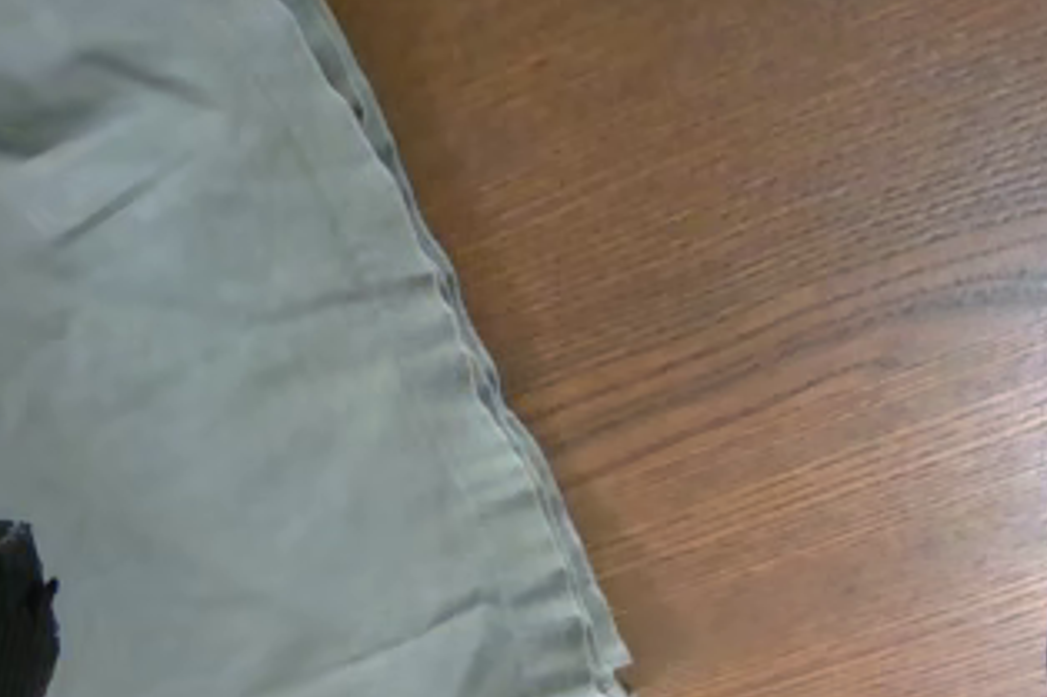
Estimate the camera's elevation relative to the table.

10.2 inches

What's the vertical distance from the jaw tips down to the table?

6.9 inches

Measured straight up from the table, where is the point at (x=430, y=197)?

0.0 inches

